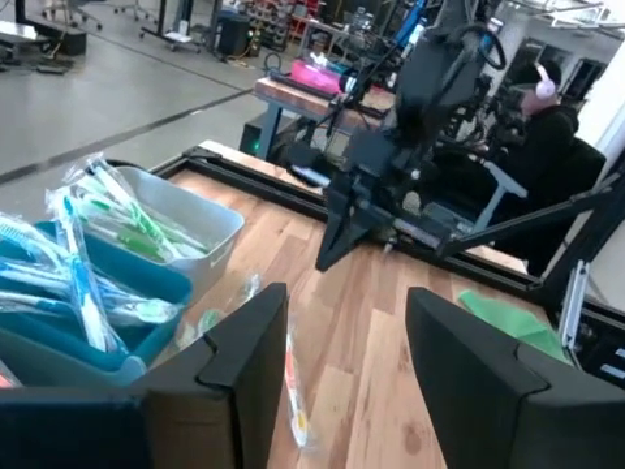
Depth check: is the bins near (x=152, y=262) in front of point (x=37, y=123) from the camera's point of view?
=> yes
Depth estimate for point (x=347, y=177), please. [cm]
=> about 41.5 cm
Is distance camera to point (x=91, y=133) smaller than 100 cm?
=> no
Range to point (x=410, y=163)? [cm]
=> about 37.4 cm
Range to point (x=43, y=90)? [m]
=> about 3.163 m
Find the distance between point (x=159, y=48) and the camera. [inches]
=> about 206.8 in
